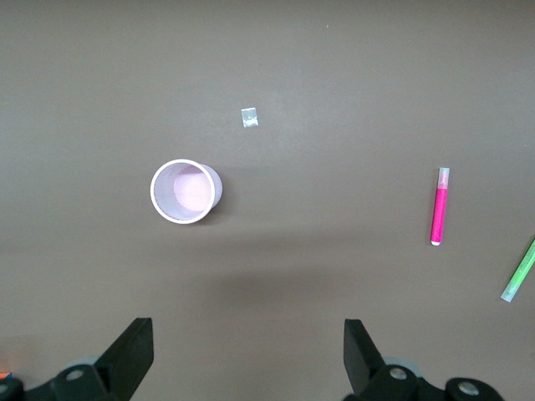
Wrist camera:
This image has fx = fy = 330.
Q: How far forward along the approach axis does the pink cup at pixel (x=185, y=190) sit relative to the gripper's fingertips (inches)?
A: around 14.2 inches
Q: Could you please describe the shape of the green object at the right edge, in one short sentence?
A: It is long, thin and straight.
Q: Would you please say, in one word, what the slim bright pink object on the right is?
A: Marker
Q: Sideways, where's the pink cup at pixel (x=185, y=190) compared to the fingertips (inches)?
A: 4.9 inches to the left
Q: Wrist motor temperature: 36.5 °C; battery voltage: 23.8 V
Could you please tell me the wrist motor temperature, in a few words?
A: It is 36.5 °C.
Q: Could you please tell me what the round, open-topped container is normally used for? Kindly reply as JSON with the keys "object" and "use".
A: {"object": "cup", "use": "holding drinks"}
